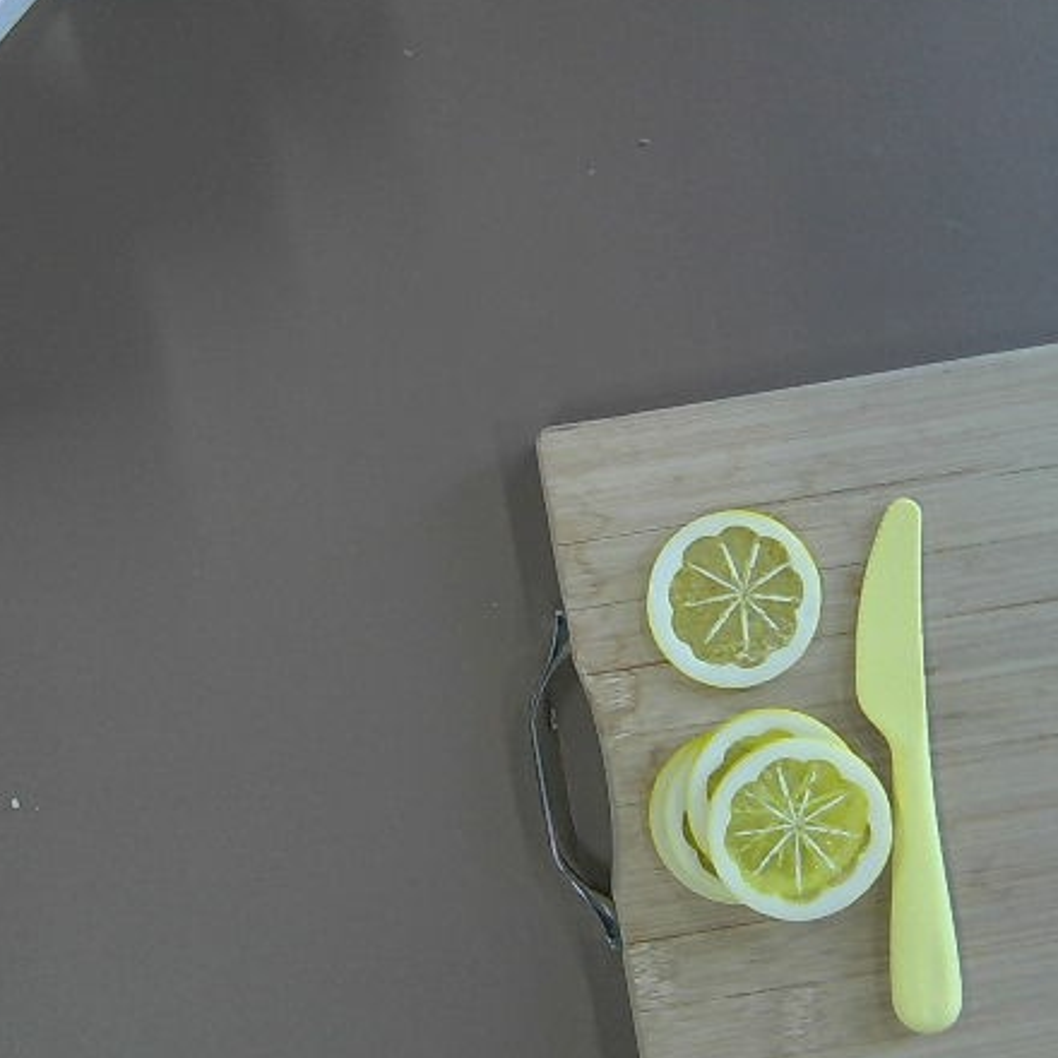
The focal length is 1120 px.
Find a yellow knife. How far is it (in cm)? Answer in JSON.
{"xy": [893, 688], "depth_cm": 36.8}
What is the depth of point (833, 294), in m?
0.398
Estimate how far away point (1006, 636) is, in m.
0.374
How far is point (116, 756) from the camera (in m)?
0.386
